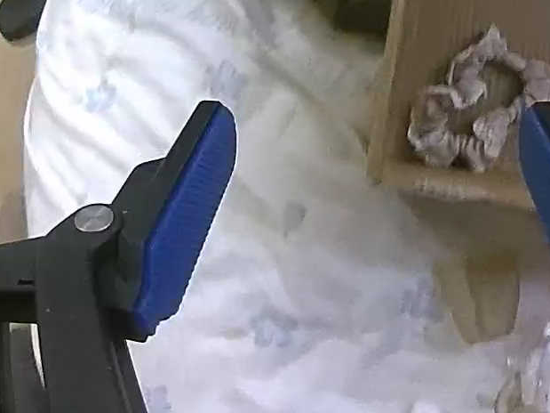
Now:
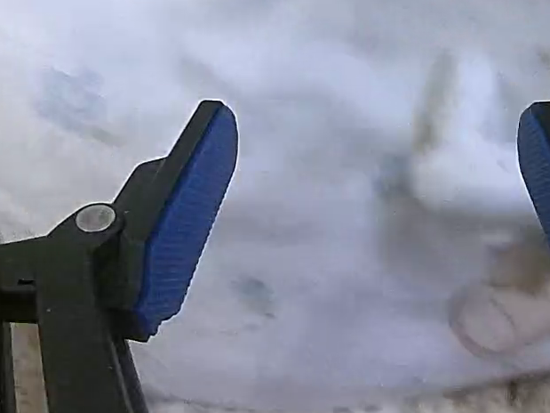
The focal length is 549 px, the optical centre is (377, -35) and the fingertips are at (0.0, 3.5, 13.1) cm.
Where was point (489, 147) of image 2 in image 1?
out of view
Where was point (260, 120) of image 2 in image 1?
out of view
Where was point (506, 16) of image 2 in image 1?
[454, 374]
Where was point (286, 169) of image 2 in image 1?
out of view
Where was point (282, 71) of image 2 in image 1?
[299, 405]
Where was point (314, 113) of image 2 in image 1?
out of view
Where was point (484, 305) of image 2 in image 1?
out of view
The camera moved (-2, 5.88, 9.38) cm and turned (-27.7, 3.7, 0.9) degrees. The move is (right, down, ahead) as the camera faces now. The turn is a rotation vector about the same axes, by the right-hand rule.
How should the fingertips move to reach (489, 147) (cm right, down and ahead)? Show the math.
Match in image 1: out of view, so can't triangulate
Depth ≈ 17.3 cm
Right of the camera ≈ 3.7 cm
Down from the camera ≈ 6.1 cm
From the fingertips = (right, down, depth) - fingertips = (3.7, 6.1, 17.3) - (0.0, 3.5, 13.1) = (3.7, 2.6, 4.2) cm
Would closing now pinch that exact spot? no
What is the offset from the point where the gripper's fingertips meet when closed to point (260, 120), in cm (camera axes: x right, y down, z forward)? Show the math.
Match in image 1: out of view, so can't triangulate
Depth ≈ 16.5 cm
Right of the camera ≈ -3.7 cm
Down from the camera ≈ 4.9 cm
From the fingertips = (right, down, depth) - fingertips = (-3.7, 4.9, 16.5) - (0.0, 3.5, 13.1) = (-3.7, 1.4, 3.4) cm
Would closing now pinch that exact spot? no
